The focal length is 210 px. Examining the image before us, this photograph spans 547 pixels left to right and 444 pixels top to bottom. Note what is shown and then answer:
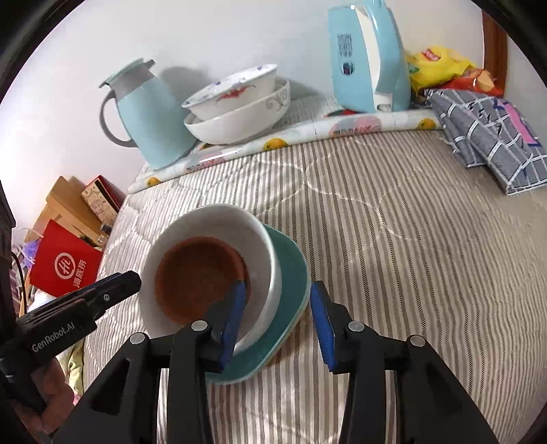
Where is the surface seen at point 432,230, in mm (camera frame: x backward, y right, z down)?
(-177, 160, -3)

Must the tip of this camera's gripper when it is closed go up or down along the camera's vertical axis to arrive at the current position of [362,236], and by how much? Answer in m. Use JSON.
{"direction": "up", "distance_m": 0.033}

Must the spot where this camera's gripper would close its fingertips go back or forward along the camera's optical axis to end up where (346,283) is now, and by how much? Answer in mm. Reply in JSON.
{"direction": "forward", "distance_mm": 50}

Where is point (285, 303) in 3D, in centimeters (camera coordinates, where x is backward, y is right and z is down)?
(-14.5, 0.6, 5.0)

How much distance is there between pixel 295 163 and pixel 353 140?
3.79 inches

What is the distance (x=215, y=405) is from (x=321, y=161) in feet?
1.025

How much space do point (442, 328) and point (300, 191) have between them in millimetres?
215

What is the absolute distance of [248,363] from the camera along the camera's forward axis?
5.13 inches

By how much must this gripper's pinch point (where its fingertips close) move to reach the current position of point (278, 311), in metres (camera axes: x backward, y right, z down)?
(-0.014, -0.001, 0.020)

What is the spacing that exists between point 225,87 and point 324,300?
0.442m

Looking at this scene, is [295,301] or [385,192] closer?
[295,301]

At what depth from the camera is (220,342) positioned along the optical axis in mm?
71

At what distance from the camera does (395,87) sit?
0.220m

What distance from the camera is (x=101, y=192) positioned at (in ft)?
1.785

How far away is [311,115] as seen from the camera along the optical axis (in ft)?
1.110

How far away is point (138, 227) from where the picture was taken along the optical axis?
0.315m

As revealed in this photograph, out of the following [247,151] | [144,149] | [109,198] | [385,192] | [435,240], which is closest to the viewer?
[435,240]

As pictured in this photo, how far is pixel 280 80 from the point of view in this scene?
302mm

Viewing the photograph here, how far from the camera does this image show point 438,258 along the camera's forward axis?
0.527 feet

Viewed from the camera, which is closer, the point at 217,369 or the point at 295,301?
the point at 217,369

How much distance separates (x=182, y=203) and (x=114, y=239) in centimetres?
18.4

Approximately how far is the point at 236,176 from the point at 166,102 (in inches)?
9.02

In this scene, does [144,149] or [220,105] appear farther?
[144,149]

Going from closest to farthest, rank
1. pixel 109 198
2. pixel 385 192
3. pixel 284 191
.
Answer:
pixel 385 192, pixel 284 191, pixel 109 198

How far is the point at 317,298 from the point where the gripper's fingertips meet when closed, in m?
0.033

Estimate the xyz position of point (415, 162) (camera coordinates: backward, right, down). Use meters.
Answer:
(-0.225, 0.182, -0.093)

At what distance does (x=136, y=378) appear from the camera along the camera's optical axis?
0.044m
